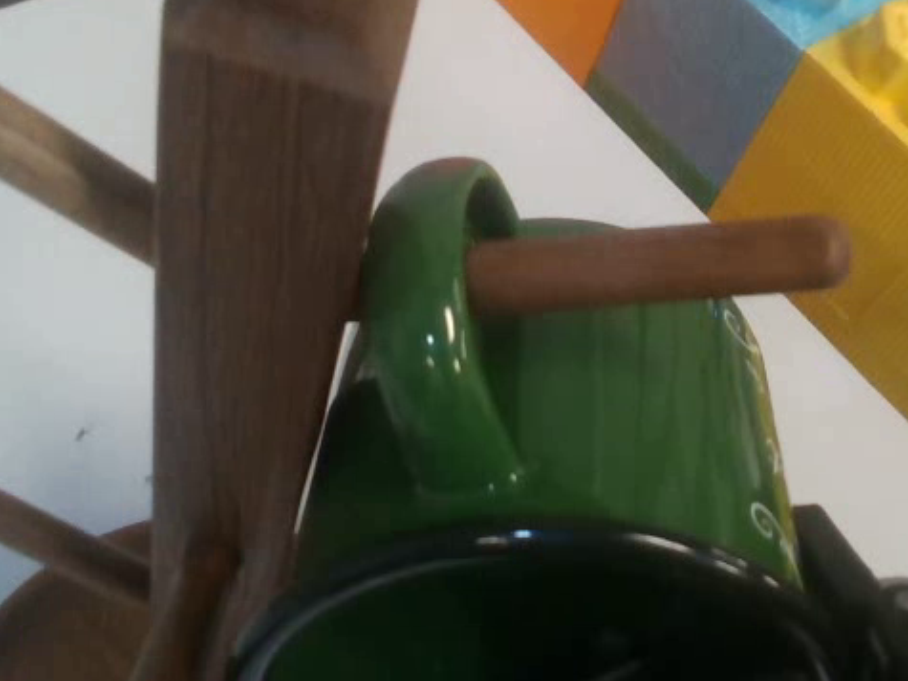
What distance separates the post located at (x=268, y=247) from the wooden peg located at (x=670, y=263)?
46 mm
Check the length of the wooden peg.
46 mm
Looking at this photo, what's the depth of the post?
131 mm
